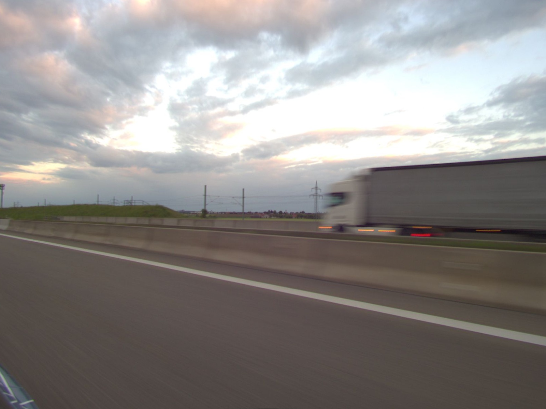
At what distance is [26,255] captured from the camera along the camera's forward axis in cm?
1091

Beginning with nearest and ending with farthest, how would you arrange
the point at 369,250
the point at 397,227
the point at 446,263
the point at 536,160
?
1. the point at 446,263
2. the point at 369,250
3. the point at 536,160
4. the point at 397,227

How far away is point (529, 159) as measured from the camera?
14427mm

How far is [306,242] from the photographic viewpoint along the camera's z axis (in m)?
7.47

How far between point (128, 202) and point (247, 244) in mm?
71667

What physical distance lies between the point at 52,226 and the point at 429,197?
20185 millimetres

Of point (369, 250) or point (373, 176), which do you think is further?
point (373, 176)

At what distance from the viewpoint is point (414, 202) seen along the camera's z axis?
17365mm

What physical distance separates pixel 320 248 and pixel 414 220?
465 inches

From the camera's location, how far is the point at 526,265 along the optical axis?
4940 millimetres

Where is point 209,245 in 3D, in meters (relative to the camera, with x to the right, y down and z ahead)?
(-1.79, 1.11, 9.57)

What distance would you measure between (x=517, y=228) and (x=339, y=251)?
1233 cm

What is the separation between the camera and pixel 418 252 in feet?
19.4

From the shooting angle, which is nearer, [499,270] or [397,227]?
[499,270]

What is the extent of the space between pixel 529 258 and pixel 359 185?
1488 cm

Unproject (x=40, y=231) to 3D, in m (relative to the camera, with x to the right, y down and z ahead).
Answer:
(-13.85, 1.54, 20.10)

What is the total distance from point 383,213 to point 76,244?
14.9m

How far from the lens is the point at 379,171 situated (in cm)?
1879

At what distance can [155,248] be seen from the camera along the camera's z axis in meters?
11.2

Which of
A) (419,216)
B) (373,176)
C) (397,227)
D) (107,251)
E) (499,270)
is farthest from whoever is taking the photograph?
(373,176)

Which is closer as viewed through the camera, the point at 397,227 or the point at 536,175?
the point at 536,175

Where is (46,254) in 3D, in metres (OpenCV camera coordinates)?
(-7.44, 1.60, 11.13)

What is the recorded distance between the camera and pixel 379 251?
20.8 ft
